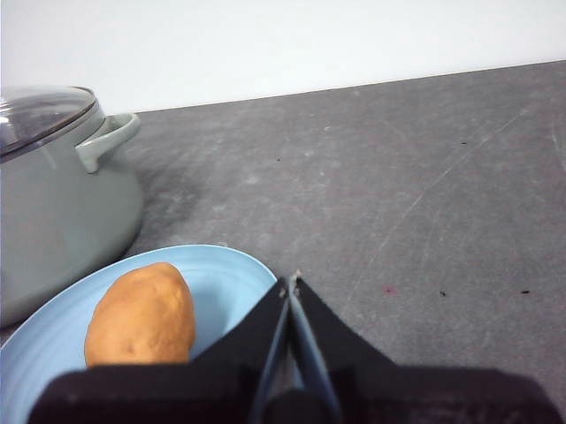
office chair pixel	not in frame
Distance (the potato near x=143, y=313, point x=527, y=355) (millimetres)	226
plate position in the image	x=222, y=273
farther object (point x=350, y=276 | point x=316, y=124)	point x=316, y=124
